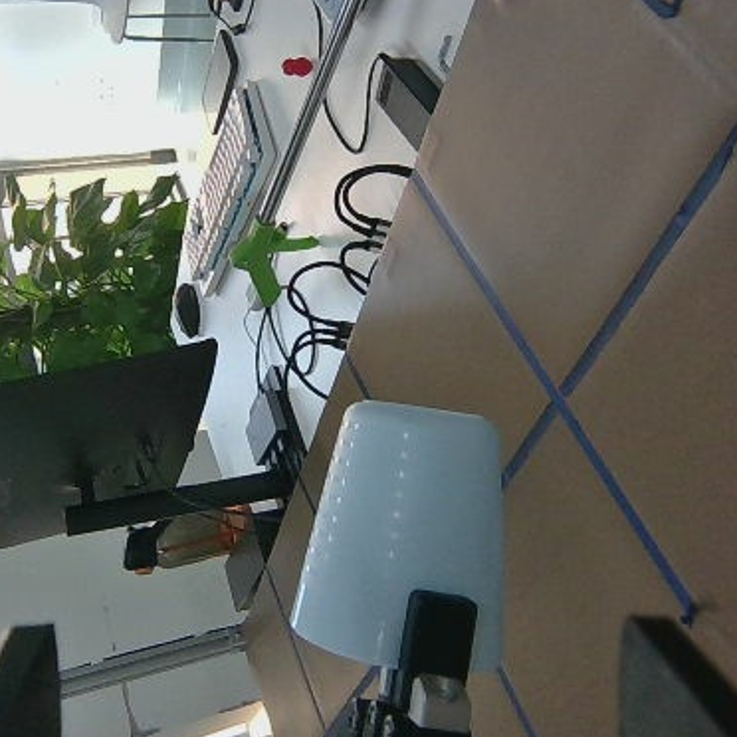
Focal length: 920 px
(1) In this image, how far are the gripper's fingertips from the cup located at (x=401, y=526)?
Options: 0.299 m | 0.159 m
Solution: 0.159 m
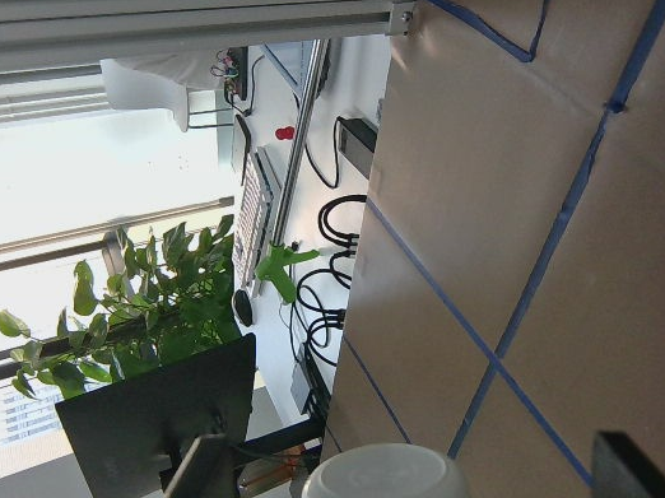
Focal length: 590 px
(2) In this image, how far are the gripper's fingertips from the white cup?
Options: 0.019 m | 0.042 m
Solution: 0.042 m
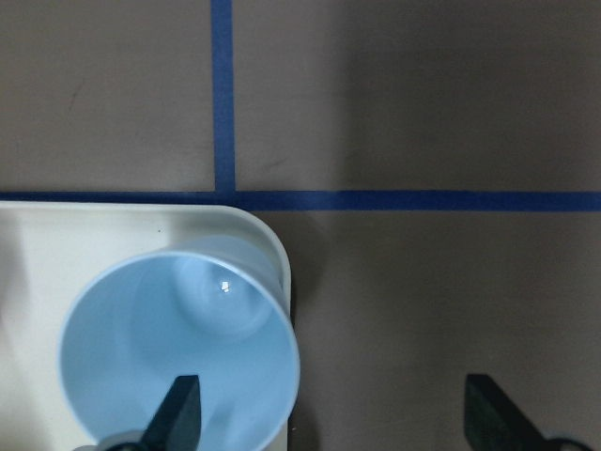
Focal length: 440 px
(3) In this image, how far are the gripper's fingertips from the tray located at (x=95, y=236)?
Options: 0.039 m | 0.136 m | 0.073 m
Solution: 0.136 m
